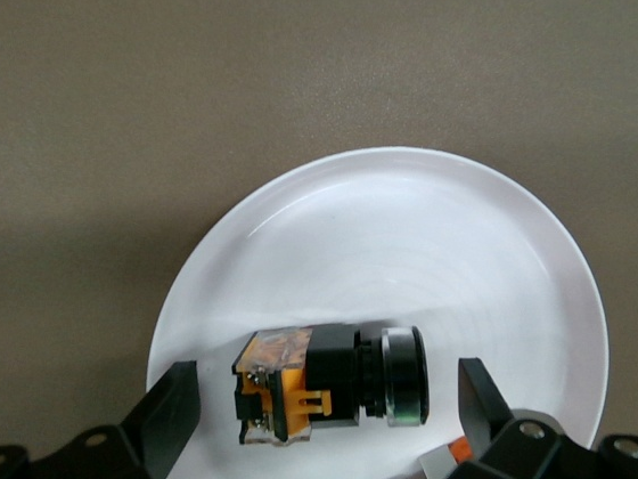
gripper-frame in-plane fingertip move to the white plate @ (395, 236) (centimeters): right 3, up 5
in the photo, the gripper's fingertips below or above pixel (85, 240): below
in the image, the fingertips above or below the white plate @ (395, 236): below
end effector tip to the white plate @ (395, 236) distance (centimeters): 6
